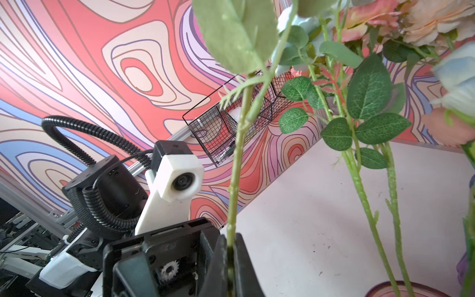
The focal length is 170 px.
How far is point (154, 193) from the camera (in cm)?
13.8
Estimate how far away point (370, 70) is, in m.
0.148
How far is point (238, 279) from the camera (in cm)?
6.3
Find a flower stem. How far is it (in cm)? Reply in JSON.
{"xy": [385, 146], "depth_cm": 16.7}
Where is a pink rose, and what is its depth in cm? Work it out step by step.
Location: (378, 12)
Edge pixels: (345, 23), (399, 14)
Size in the image = √((399 − 345)² + (23 − 14)²) = 55 px
Physical size ≈ 5.8 cm
Distance from the camera = focal length × physical size ÷ size in the image = 170 × 5.8 ÷ 55 = 17.9 cm
